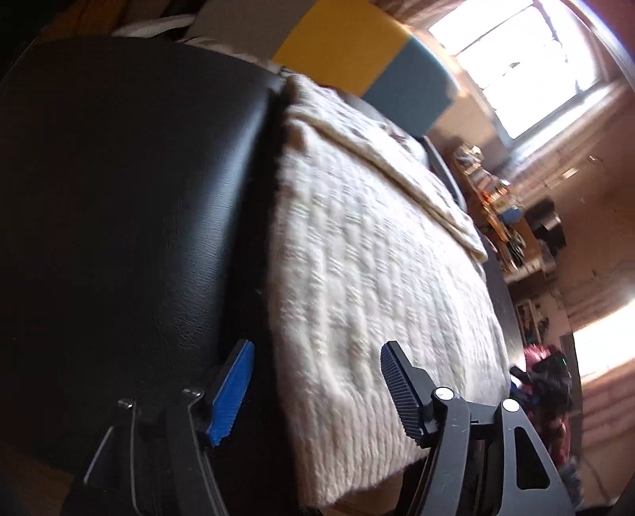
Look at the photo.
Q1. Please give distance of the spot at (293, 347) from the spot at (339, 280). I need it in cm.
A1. In the real scene, the spot at (293, 347) and the spot at (339, 280) are separated by 6.1 cm, point to point.

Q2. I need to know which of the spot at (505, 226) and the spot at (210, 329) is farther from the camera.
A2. In this photo, of the spot at (505, 226) and the spot at (210, 329), the more distant one is the spot at (505, 226).

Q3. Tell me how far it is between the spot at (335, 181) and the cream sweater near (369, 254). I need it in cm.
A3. The cream sweater near (369, 254) lies at a distance from the spot at (335, 181) of about 7.6 cm.

